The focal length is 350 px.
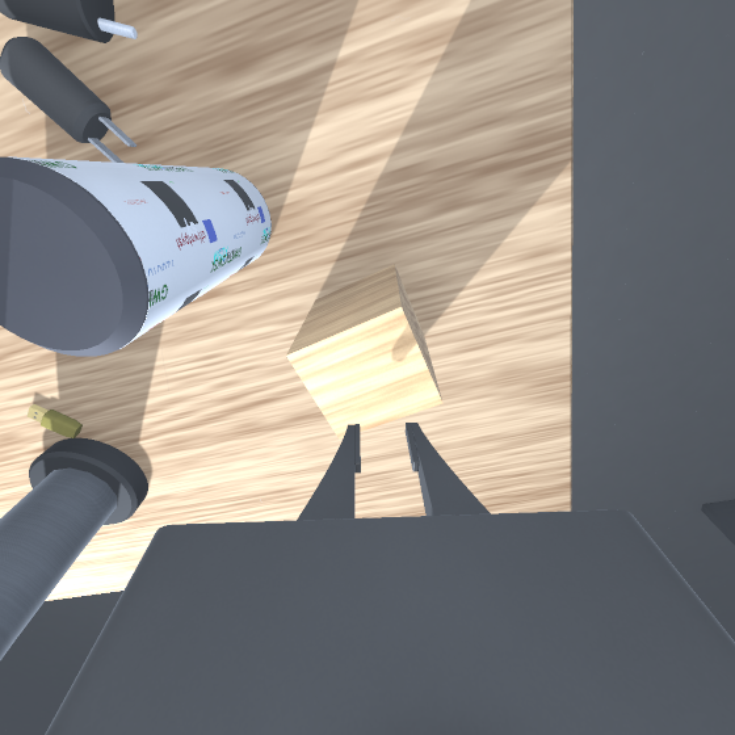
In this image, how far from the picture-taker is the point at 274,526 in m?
0.095

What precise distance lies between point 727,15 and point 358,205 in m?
1.142

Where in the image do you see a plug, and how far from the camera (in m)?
(59, 93), 0.164 m

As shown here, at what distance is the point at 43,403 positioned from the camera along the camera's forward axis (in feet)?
0.919

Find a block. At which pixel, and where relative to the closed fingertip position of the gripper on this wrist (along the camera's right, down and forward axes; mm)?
[365,355], offset (-8, -33, -1)

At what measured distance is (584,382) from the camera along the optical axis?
1176 mm

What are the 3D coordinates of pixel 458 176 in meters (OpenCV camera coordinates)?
(0.051, -0.107, 0.194)

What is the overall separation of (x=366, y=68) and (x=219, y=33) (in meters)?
0.073

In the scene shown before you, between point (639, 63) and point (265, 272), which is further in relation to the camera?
point (639, 63)

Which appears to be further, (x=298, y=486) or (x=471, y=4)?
(x=298, y=486)

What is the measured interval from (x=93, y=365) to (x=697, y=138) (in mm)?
1286

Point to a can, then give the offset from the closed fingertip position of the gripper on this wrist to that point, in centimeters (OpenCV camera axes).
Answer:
(117,246), offset (-7.1, -5.8, -6.9)

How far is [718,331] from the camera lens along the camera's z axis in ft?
3.522

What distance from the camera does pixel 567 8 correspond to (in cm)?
16.0

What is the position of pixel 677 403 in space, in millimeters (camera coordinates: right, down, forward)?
(1076, 125, 1204)

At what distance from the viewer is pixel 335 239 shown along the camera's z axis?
8.35 inches

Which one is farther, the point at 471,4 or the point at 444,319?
the point at 444,319

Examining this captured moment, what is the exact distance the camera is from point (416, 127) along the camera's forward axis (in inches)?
7.24

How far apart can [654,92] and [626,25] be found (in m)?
0.155

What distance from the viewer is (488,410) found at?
0.882 feet
